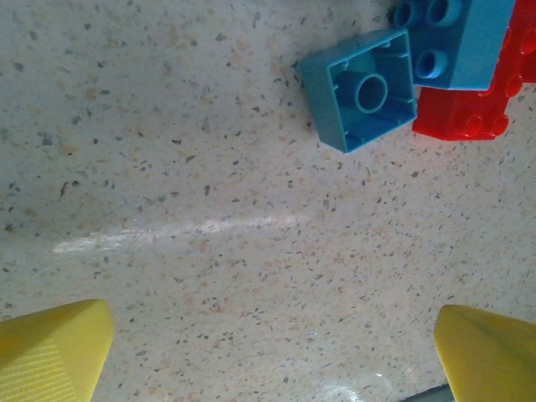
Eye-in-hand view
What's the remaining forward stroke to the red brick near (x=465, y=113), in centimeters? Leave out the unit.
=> 6.6
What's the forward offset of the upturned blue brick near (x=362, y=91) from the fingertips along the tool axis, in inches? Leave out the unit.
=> 2.1
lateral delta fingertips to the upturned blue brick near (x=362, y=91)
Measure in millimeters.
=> 31 right
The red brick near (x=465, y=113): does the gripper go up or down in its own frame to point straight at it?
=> up
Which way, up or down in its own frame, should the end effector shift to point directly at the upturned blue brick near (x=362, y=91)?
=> up
